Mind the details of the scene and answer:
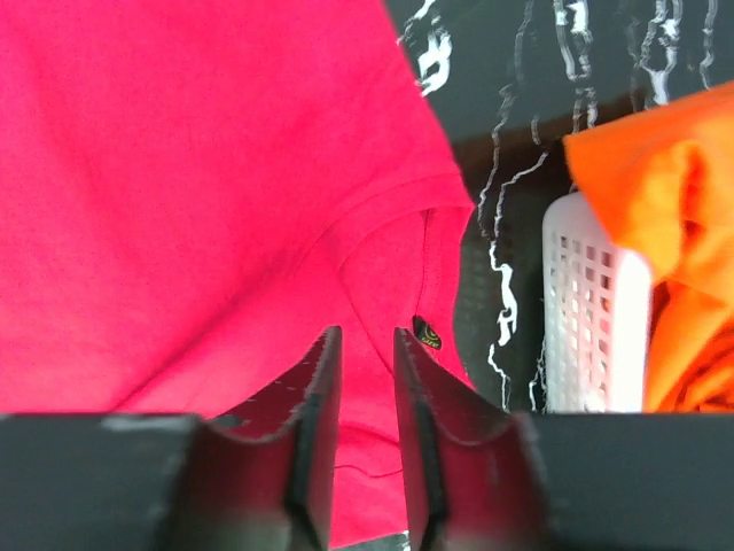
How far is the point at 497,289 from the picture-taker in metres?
0.274

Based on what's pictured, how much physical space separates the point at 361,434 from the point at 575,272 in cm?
14.9

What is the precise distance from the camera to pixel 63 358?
0.213 metres

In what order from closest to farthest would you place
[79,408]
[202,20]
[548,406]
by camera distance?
[202,20] → [79,408] → [548,406]

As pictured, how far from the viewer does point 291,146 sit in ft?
0.722

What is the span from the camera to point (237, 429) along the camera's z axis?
69 millimetres

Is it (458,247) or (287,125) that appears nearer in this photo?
(287,125)

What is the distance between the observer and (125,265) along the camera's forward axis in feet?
0.694

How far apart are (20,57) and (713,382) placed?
35.4cm

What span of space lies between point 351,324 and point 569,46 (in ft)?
0.653

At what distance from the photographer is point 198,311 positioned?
0.226 meters

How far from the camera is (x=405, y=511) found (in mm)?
278

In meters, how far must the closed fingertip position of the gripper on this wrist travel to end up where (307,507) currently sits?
0.068

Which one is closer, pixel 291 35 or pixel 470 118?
pixel 291 35

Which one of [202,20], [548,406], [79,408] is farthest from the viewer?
[548,406]

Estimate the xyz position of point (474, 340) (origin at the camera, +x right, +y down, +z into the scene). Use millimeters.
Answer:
(63, 37, 278)

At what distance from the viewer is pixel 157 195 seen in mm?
209

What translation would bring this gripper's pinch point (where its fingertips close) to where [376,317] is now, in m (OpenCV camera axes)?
(0.005, 0.001, 0.102)

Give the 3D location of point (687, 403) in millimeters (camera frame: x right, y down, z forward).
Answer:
(168, 65, 236)

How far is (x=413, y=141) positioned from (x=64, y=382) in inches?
8.23

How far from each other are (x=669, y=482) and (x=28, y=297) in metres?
0.248

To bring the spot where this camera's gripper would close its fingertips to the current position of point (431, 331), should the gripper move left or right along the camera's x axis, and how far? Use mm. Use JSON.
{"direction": "right", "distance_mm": 36}

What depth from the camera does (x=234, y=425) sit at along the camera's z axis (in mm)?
72

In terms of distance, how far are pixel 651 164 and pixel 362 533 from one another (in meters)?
0.257

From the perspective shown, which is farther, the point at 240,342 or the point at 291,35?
the point at 240,342

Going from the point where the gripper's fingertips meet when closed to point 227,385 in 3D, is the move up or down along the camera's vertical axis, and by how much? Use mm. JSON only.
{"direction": "down", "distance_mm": 36}

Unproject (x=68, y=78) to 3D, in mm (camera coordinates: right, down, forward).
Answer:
(-129, -85, 188)
